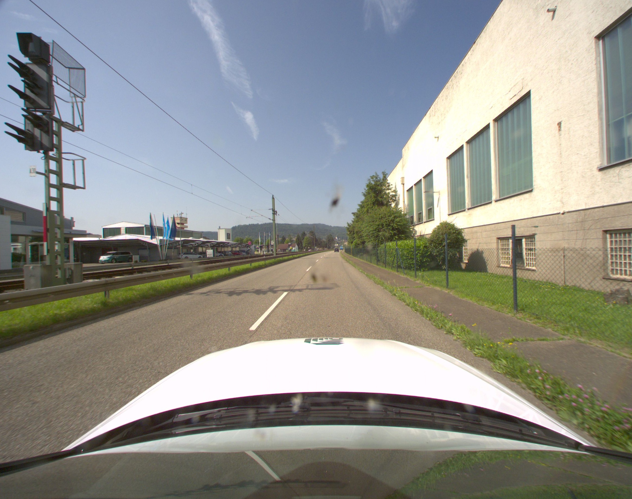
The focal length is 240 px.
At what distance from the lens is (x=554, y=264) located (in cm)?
854

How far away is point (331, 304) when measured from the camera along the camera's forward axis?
6.42 meters

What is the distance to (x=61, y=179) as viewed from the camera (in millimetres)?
7274

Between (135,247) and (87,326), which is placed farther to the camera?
(135,247)

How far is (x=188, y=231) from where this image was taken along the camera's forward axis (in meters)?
71.3

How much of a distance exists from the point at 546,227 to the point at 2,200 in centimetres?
3806

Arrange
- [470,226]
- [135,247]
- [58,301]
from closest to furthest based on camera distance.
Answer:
1. [58,301]
2. [470,226]
3. [135,247]

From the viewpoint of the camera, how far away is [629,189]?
6.32 m

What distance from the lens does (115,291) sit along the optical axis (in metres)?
6.93

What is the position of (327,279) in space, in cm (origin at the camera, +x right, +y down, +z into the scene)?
(35, 152, 1172)

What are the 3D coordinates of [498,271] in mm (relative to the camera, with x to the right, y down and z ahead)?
(8614, 1098, 11468)

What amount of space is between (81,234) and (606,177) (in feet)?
127

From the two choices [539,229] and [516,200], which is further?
[516,200]

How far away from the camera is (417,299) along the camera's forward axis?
20.9 feet

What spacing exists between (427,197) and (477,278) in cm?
1259

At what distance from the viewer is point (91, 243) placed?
1544 inches

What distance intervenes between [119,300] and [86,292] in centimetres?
69

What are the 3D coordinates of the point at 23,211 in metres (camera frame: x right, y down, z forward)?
(-27.72, -3.34, 22.05)

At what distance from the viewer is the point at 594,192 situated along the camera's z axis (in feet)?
23.5

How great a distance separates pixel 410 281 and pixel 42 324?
1036 centimetres

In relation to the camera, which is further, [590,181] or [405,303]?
[590,181]

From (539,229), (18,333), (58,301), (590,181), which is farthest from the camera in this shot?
(539,229)

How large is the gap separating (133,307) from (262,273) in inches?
355
